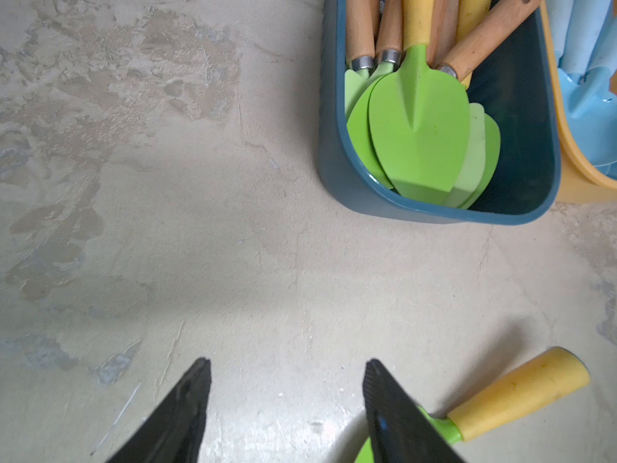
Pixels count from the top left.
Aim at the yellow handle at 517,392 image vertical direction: down
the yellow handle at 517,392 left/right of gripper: right
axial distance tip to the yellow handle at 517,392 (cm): 5
